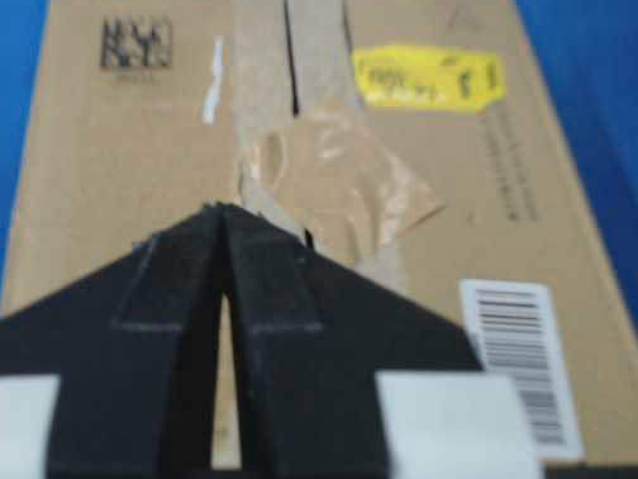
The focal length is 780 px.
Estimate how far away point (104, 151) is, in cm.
31.3
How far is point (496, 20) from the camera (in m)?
0.363
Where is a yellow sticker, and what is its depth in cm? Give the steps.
Position in the image: (398, 76)
Opposite edges: (355, 74), (504, 82)
Apparent span = √((504 − 355)² + (82 − 74)²) = 149 px
Actual span ≈ 6.5 cm
Depth = focal length × actual span / apparent span = 780 × 6.5 / 149 = 34.0 cm
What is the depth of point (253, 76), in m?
0.336
